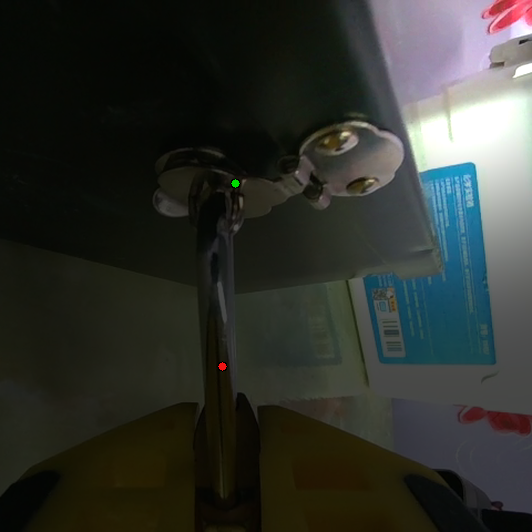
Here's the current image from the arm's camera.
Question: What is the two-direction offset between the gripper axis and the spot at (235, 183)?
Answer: 1 millimeter to the right and 50 millimeters up should do it.

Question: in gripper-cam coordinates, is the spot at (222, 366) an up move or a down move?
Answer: Direction: up.

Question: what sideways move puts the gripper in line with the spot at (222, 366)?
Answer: 1 millimeter to the left or so.

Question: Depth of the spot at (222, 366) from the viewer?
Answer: 70 millimeters or so.

